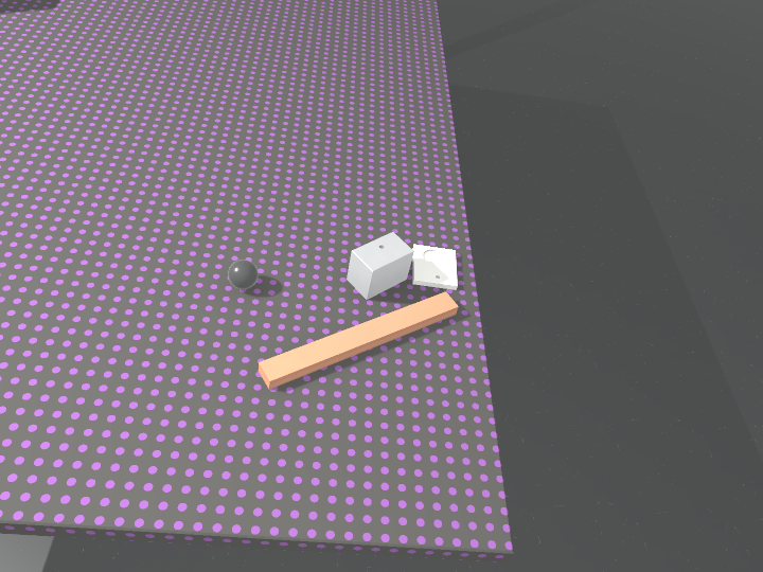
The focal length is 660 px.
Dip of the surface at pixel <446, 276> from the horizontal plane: 0 degrees
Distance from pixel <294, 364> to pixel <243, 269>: 15 centimeters
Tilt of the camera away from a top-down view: 44 degrees
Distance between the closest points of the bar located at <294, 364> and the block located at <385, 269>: 4 centimeters
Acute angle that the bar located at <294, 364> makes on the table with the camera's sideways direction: 32 degrees
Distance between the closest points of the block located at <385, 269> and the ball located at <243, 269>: 12 centimeters
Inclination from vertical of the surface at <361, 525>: 90 degrees
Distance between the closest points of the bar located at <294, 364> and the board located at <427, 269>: 2 centimeters
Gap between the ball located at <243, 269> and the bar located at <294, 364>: 12 centimeters
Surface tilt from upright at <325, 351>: 90 degrees
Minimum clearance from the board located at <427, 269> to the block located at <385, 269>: 1 centimeter
